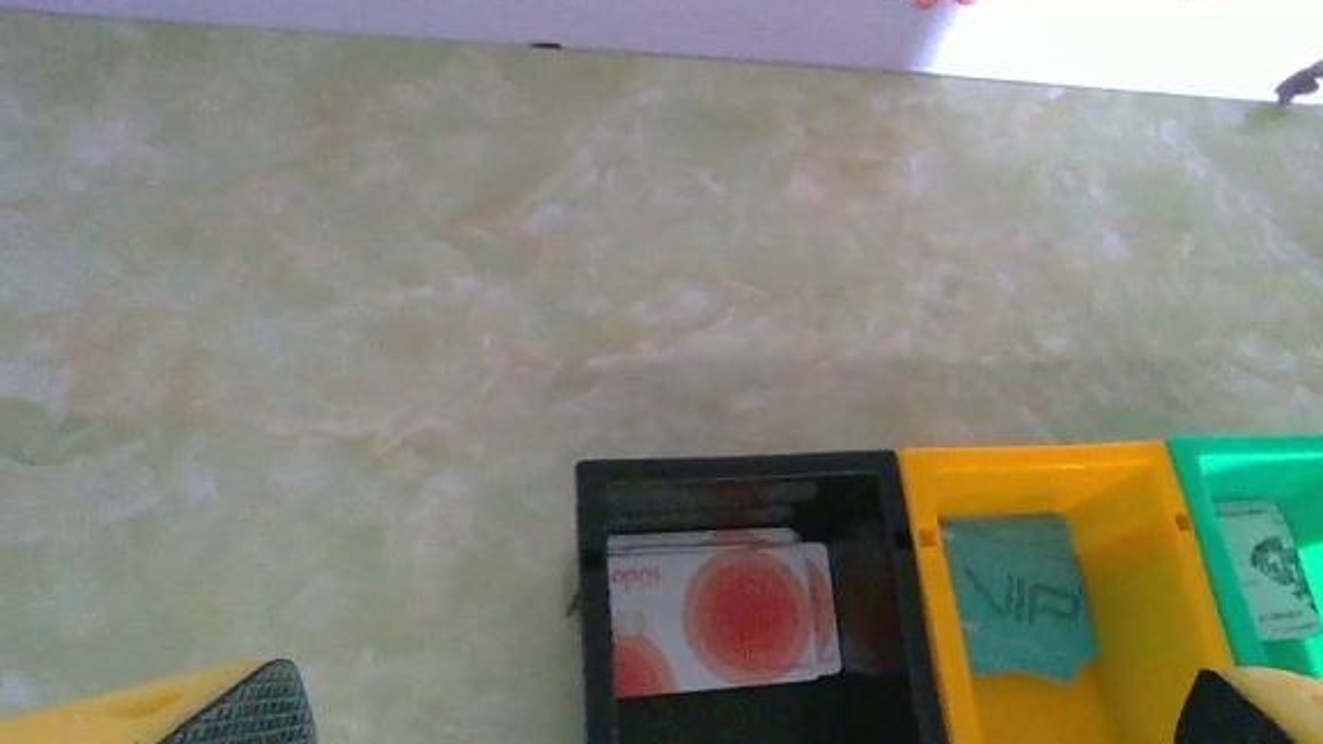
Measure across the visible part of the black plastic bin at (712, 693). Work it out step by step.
Physical size ≈ 11.7 cm
Opposite edges: (586, 698), (932, 686)
Size in the image = √((932 − 586)² + (698 − 686)²) = 346 px
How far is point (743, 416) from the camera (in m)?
0.419
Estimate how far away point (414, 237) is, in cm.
42.0
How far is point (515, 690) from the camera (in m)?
0.350
